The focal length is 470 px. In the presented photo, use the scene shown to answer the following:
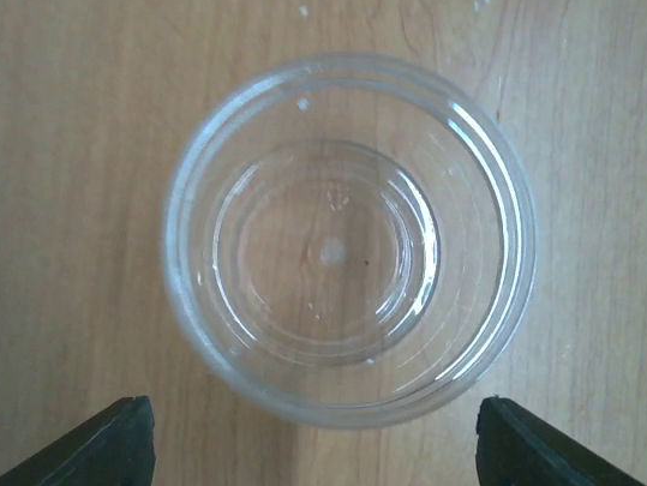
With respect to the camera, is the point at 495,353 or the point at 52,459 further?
the point at 495,353

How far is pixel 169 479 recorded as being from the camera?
0.155 metres

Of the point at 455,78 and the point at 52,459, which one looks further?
the point at 455,78

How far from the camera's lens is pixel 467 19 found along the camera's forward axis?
17.2 centimetres

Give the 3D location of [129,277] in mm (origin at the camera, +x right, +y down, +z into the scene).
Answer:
(-67, 12, 159)

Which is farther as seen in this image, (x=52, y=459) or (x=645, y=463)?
(x=645, y=463)

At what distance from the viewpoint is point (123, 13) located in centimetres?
16.3

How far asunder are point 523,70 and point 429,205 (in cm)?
6.1

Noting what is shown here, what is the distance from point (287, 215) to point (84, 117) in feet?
0.255

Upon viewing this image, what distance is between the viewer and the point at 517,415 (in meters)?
0.080

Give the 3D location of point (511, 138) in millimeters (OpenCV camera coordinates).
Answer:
(68, -38, 171)

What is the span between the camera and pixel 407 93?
169 mm

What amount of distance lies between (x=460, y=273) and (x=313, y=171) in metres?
0.063

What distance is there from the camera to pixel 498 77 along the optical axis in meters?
0.172

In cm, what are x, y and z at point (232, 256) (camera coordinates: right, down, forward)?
(-3.2, 0.5, 16.1)

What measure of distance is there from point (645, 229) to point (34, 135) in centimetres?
22.0

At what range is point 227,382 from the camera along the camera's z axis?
159mm

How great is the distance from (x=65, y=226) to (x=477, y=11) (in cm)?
16.4

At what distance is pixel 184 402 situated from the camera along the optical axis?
0.516 ft

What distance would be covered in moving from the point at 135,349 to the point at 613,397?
171mm

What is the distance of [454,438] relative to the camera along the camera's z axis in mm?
163
